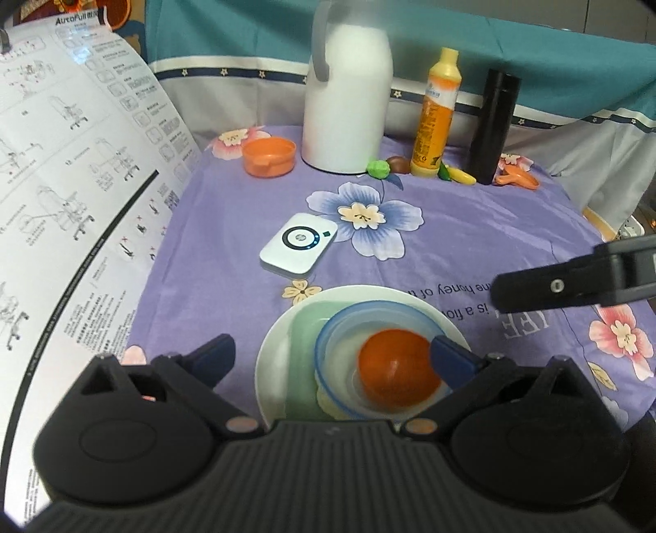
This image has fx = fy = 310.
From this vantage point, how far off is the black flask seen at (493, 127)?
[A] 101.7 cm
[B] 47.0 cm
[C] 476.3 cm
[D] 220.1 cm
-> B
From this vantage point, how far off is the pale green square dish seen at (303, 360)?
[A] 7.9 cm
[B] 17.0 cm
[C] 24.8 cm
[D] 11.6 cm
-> C
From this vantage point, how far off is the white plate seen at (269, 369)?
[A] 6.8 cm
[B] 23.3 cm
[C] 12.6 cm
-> B
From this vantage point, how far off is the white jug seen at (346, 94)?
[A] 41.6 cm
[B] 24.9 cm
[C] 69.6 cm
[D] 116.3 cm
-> A
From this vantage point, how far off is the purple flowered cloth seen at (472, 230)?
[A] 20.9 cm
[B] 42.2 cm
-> B
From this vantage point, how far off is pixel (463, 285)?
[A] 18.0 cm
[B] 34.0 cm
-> B
